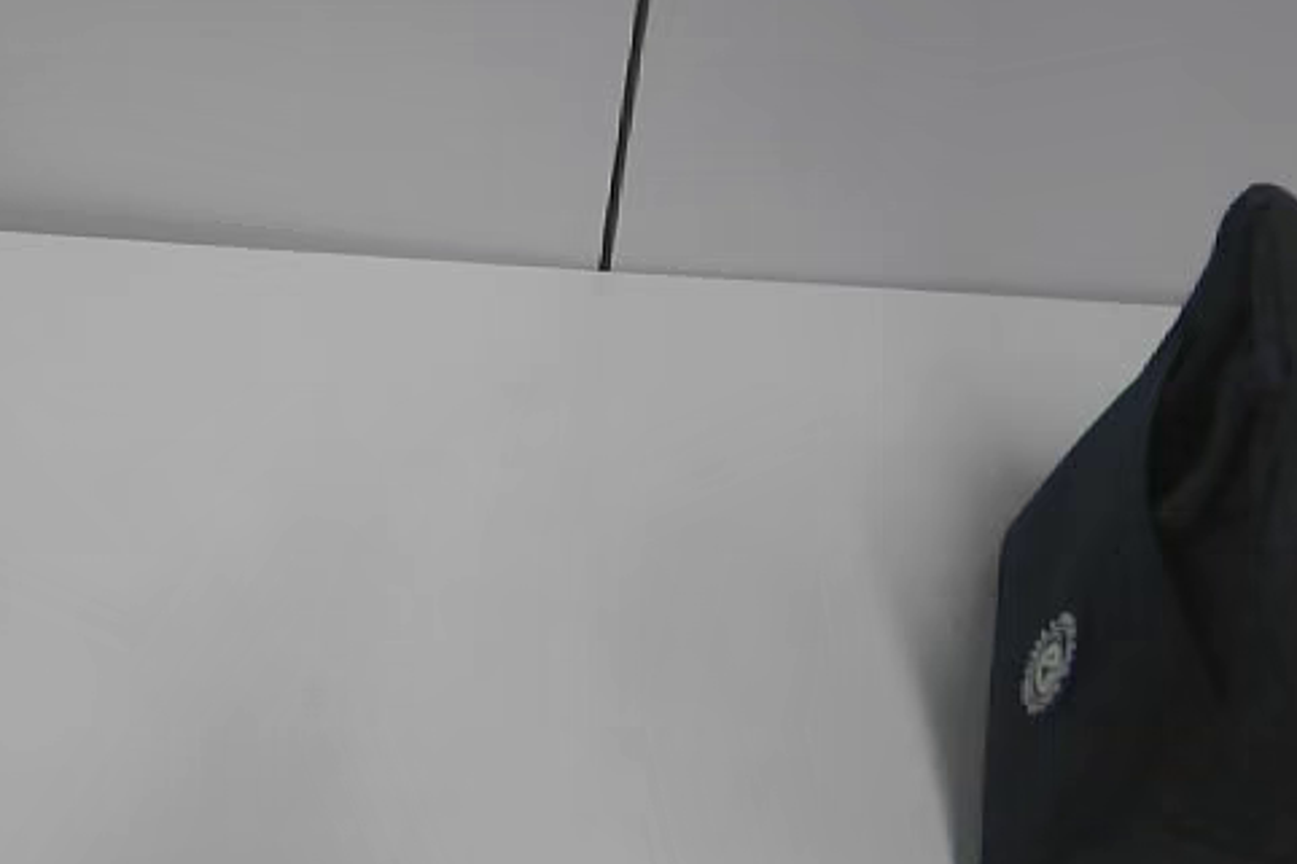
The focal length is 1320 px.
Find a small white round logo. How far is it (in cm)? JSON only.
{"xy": [1053, 663], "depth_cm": 36.1}
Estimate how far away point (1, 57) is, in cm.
57.0
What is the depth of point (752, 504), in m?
0.485
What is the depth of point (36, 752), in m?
0.388
